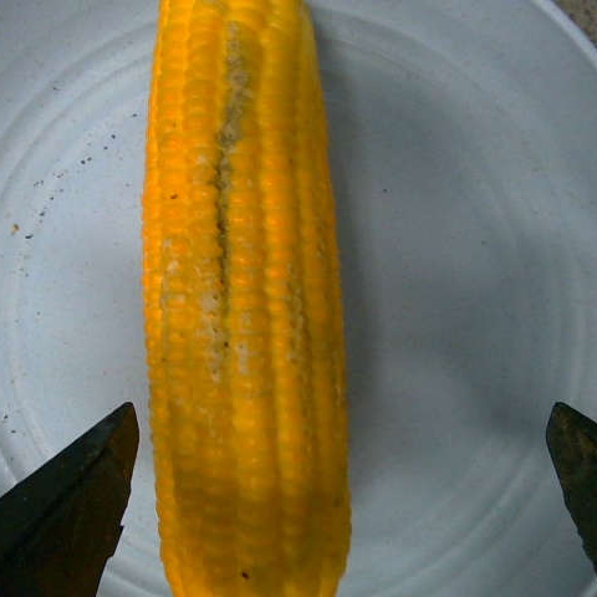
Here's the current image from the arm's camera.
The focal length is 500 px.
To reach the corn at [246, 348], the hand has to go left.
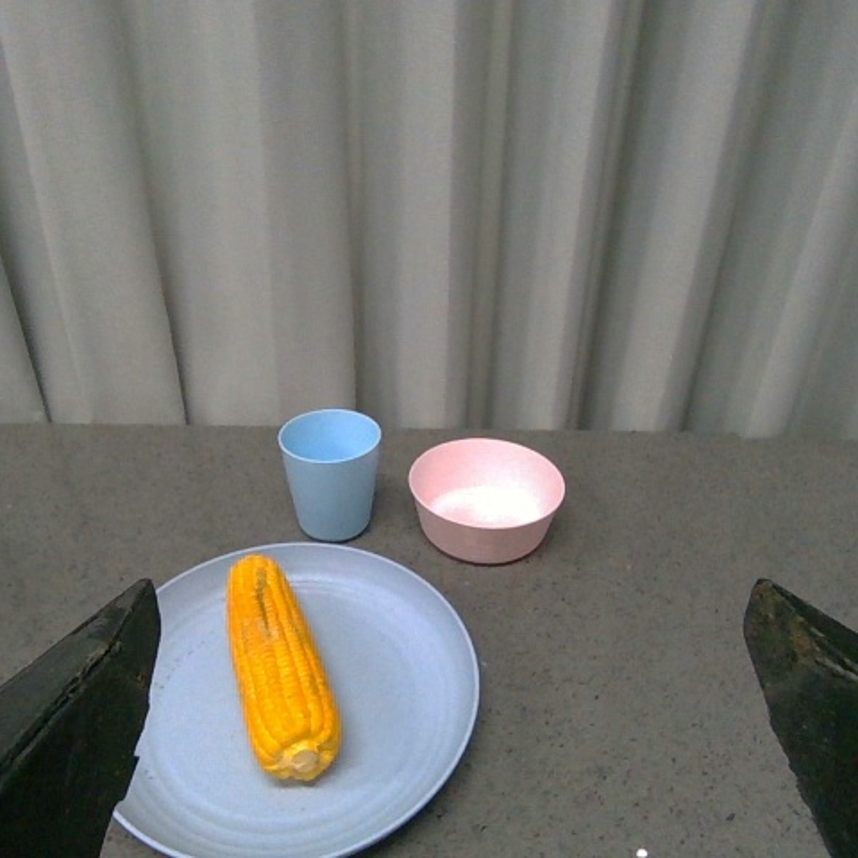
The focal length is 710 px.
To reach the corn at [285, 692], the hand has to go left.
